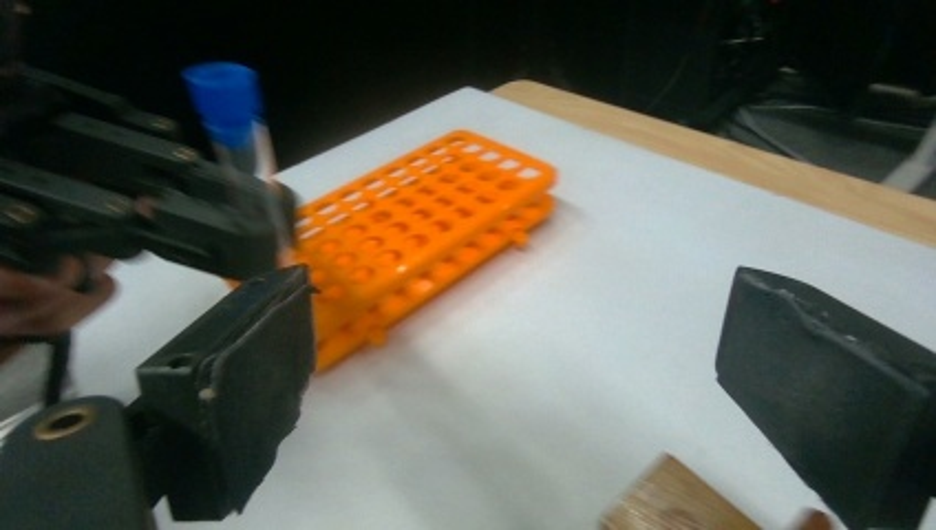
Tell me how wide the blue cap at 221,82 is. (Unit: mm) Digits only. 16
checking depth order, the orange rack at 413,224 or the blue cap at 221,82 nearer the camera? blue cap
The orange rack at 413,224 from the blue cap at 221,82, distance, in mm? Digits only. 219
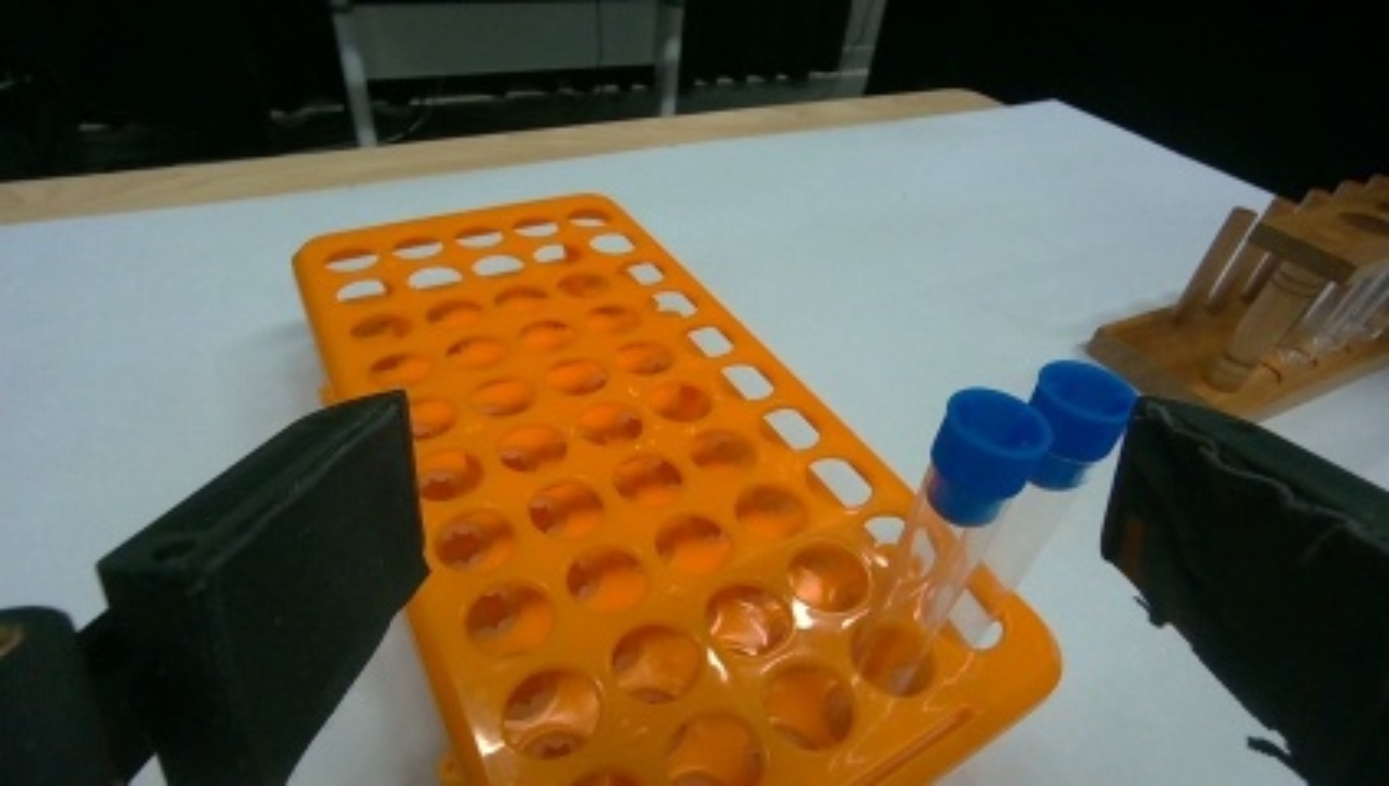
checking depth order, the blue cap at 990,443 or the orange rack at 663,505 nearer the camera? blue cap
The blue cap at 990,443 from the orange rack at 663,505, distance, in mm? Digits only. 89
